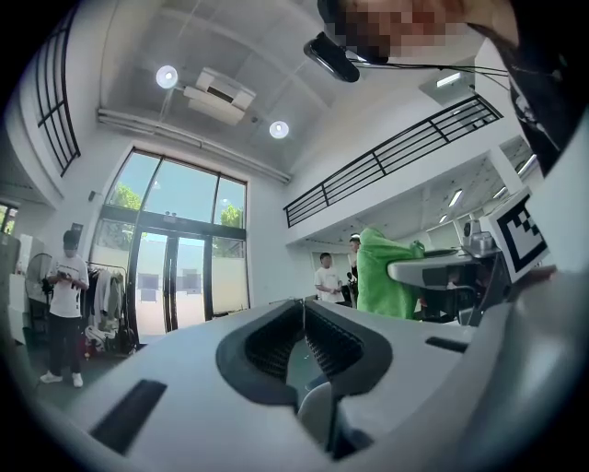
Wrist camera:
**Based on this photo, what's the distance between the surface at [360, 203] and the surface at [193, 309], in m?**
3.982 meters.

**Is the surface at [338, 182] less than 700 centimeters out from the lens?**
Yes.

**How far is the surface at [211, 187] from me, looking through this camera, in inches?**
131.4 inches.

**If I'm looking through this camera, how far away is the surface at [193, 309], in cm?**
220.6 centimeters.

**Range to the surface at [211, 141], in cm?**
292.6 centimeters.

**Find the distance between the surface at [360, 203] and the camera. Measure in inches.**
104.3 inches.

